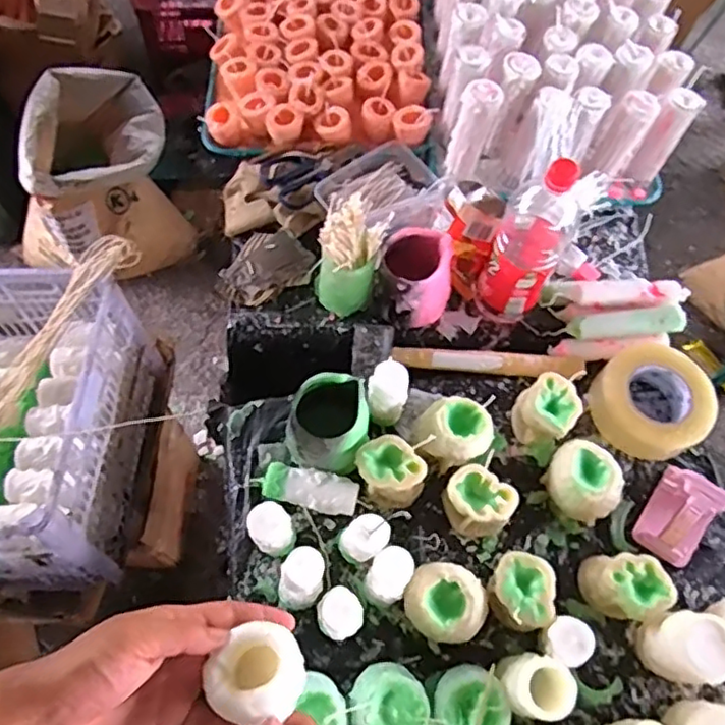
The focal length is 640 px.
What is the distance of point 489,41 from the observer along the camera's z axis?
85.6cm

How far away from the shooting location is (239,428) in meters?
0.761

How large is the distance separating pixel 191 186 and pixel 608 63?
112.4 centimetres

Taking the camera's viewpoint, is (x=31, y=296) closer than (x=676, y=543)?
No

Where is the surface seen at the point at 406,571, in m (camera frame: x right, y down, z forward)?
(0.043, 0.205, 0.629)

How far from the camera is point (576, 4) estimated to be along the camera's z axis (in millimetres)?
881

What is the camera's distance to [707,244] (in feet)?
5.716

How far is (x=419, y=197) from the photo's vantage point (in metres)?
0.873

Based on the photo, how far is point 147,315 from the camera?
1.555 m

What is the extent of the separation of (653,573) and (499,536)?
15.8 centimetres

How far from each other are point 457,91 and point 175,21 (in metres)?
1.227

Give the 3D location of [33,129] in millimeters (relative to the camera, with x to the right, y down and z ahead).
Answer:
(-630, -445, 1224)

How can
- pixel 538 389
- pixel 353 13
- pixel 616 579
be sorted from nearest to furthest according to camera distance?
pixel 616 579 → pixel 538 389 → pixel 353 13

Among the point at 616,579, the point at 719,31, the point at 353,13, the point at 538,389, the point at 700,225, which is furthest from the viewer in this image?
the point at 719,31

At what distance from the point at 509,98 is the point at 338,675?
0.726m

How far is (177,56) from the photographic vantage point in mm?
1811

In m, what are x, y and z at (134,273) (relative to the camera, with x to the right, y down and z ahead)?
(-0.549, -0.215, 1.546)

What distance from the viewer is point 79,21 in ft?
4.812

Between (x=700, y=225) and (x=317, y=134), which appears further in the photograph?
(x=700, y=225)

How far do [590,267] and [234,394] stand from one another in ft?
1.706

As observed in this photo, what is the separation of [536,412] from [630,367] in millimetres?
151

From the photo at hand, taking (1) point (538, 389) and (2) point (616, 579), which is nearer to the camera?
(2) point (616, 579)

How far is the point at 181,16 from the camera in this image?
1710 mm
